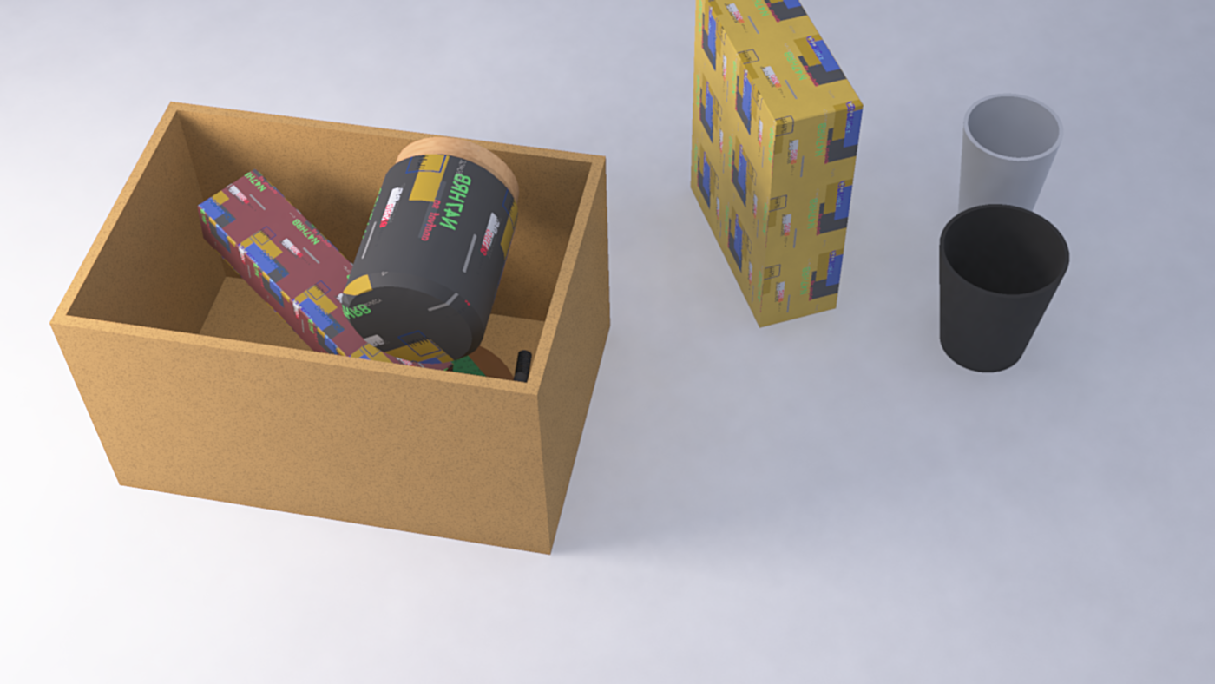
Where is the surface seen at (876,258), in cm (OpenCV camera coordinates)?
(20.2, -6.3, 123.0)

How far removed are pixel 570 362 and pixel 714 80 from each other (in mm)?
243

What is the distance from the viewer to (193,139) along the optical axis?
111.8 centimetres

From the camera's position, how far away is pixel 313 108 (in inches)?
53.11

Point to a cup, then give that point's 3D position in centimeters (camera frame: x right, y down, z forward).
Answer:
(1009,137), at (29.8, -15.1, 121.1)

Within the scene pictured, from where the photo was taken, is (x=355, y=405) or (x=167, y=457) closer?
(x=355, y=405)

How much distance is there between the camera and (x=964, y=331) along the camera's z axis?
3.695 ft

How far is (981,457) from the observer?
1.112m

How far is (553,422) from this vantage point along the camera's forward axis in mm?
1006

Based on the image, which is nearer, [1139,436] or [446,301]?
[446,301]

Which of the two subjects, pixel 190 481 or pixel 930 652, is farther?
pixel 190 481

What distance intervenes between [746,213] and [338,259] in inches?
11.32

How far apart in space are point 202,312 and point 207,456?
0.168m

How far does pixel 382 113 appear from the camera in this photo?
1.344 m

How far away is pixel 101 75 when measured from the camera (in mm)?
1381

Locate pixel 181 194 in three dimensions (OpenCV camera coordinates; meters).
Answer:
(-0.293, -0.101, 1.126)

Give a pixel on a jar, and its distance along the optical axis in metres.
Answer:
(433,252), 0.969 metres

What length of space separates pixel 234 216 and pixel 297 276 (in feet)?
0.204

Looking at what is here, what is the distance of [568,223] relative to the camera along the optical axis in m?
1.107
